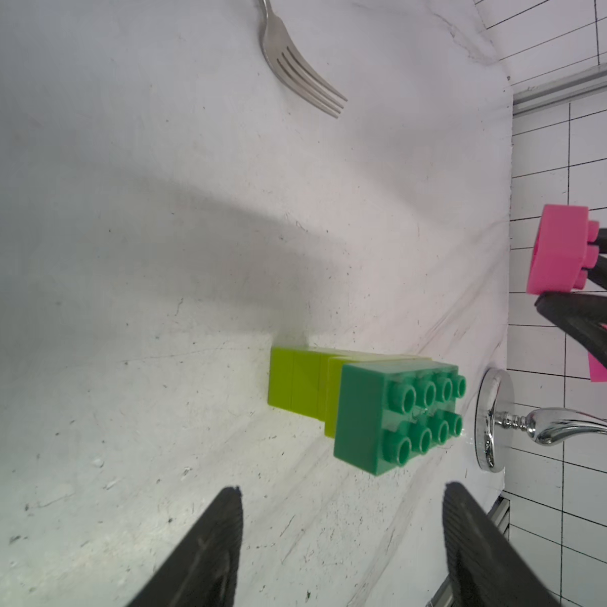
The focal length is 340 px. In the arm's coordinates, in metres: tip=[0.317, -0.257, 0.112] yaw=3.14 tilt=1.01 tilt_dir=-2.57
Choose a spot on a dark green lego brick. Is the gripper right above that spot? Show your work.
Dark green lego brick: pixel (398, 397)
Spot straight below the gripper: (172, 430)
Gap right in the image: about 0.031 m
Gap up in the image: about 0.021 m
Image right, in the arm's axes = (cos(yaw), sin(yaw)) = (cos(3.14), sin(3.14)) = (-1.000, 0.002)
Image up, in the arm's axes = (-sin(yaw), cos(yaw)) = (-0.002, -1.000)
Move = gap right * image right + gap up * image up = 0.031 * (-1.000, 0.002) + 0.021 * (-0.002, -1.000) = (-0.031, -0.021) m
New position = tip + move = (0.317, -0.257) + (-0.031, -0.021) = (0.286, -0.278) m
Length of the move = sqrt((-0.031)^2 + (-0.021)^2) = 0.037 m
Lined up (within 0.02 m)? 0.037 >= 0.02, so no
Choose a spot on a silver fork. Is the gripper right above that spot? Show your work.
Silver fork: pixel (297, 74)
Spot straight below the gripper: (172, 430)
Gap right in the image: about 0.071 m
Gap up in the image: about 0.179 m
Image right, in the arm's axes = (cos(yaw), sin(yaw)) = (cos(3.14), sin(3.14)) = (-1.000, 0.002)
Image up, in the arm's axes = (-sin(yaw), cos(yaw)) = (-0.002, -1.000)
Move = gap right * image right + gap up * image up = 0.071 * (-1.000, 0.002) + 0.179 * (-0.002, -1.000) = (-0.071, -0.179) m
New position = tip + move = (0.317, -0.257) + (-0.071, -0.179) = (0.246, -0.436) m
Length of the move = sqrt((-0.071)^2 + (-0.179)^2) = 0.193 m
Lined up (within 0.02 m)? 0.193 >= 0.02, so no
